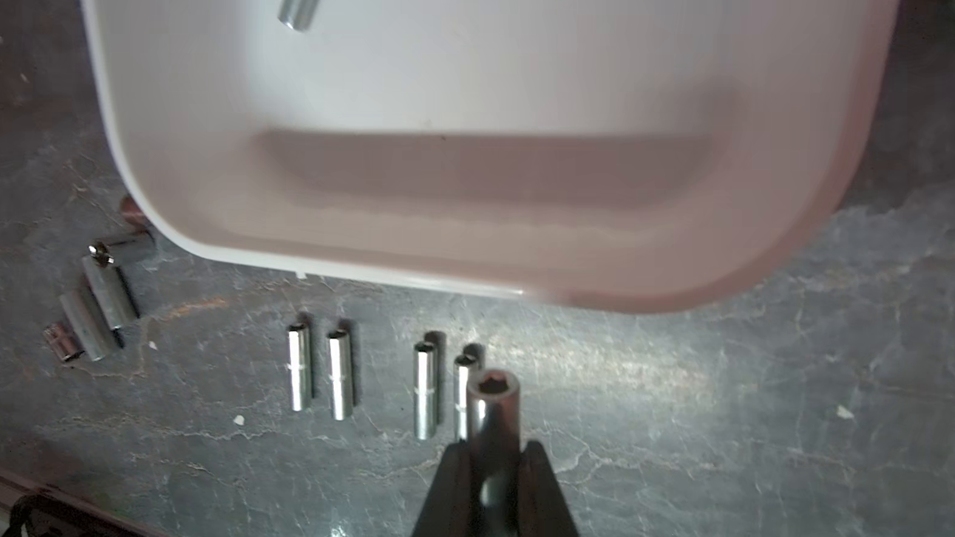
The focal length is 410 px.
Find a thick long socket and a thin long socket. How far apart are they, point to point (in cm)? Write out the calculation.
Thick long socket: at (299, 332), depth ≈ 22.7 cm
Thin long socket: at (339, 338), depth ≈ 22.0 cm
Gap in the image plane ≈ 2.5 cm
Depth gap = 22.7 - 22.0 = 0.7 cm
Straight-line distance = √(gap in the image plane² + depth gap²) = √(2.5² + 0.7²) = 2.6 cm
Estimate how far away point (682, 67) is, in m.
0.153
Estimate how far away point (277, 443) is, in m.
0.263
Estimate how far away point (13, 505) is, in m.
0.366
